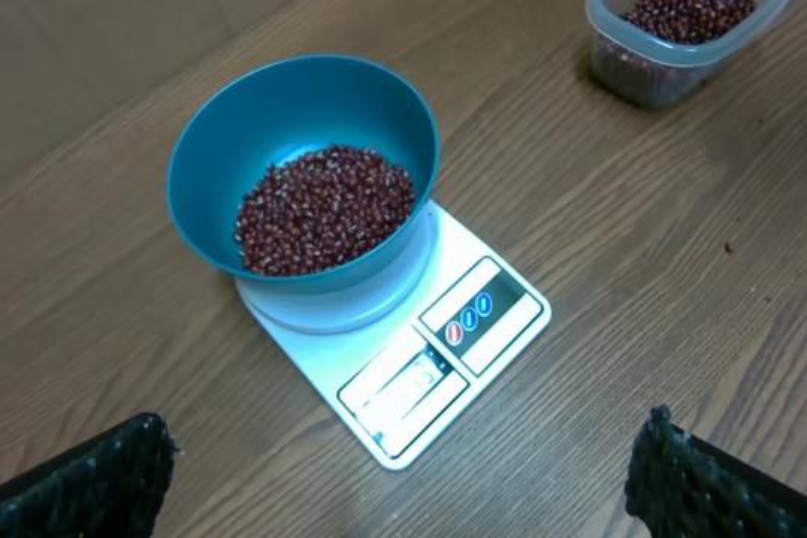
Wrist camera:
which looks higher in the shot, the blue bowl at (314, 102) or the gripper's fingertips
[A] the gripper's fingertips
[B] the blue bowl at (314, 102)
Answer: B
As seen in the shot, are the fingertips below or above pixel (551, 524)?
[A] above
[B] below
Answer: A
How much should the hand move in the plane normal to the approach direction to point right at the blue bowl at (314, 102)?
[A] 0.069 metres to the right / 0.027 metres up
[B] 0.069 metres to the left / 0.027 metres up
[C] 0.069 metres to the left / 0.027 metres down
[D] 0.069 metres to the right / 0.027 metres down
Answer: B
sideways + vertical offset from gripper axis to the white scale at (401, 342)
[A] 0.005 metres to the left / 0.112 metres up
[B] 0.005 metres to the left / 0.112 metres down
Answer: B
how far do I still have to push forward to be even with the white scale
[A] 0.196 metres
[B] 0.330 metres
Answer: A
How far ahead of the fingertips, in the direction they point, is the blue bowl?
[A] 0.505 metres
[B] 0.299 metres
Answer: B
